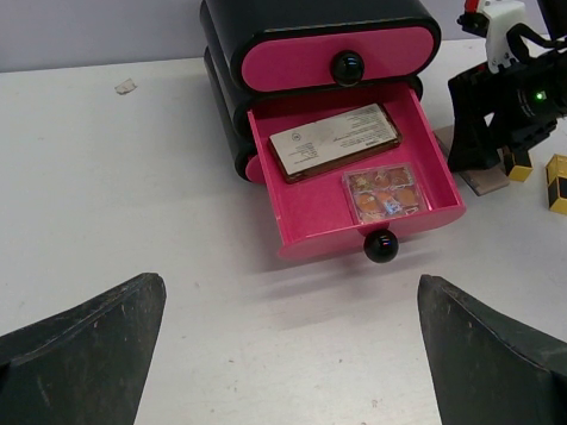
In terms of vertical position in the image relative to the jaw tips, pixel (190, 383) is further down.
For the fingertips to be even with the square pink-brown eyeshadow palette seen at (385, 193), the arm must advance 22.9 centimeters.
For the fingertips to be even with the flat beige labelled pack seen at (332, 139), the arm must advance 27.5 centimeters.
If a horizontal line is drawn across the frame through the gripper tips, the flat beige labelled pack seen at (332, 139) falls above it.
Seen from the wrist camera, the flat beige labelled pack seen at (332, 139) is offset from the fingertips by 3.0 centimeters to the right.
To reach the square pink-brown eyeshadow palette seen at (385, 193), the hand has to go right.
